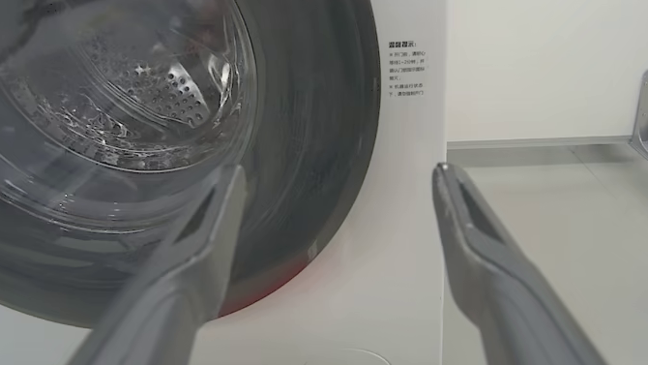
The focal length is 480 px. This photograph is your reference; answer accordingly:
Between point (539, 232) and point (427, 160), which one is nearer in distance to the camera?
point (427, 160)

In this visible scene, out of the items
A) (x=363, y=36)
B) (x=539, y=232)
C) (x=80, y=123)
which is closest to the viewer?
(x=363, y=36)

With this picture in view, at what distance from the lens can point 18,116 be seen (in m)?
0.465

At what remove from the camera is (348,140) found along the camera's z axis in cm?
39.0

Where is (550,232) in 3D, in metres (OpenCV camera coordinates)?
(0.432, 0.096, 0.880)

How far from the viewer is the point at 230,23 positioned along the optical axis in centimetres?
38.5

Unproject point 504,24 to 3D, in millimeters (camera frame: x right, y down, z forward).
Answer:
(362, -318, 920)

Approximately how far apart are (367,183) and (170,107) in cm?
20.0

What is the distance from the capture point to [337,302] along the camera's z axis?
20.25 inches

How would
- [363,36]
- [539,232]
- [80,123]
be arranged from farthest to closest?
[539,232], [80,123], [363,36]

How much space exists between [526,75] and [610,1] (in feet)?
0.684

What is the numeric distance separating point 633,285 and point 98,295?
772mm

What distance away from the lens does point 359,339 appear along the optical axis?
1.777 ft

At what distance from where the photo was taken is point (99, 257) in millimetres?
464

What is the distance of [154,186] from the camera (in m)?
0.472

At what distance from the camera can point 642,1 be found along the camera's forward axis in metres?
0.881

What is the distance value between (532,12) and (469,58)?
0.149 m

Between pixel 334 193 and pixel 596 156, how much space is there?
959 mm

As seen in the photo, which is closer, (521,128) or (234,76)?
(234,76)

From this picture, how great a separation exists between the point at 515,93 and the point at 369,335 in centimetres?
68.7

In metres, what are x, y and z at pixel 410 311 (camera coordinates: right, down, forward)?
(0.096, 0.141, 0.522)

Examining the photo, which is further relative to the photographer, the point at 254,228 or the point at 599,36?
the point at 599,36

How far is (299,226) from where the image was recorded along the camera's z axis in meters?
0.432
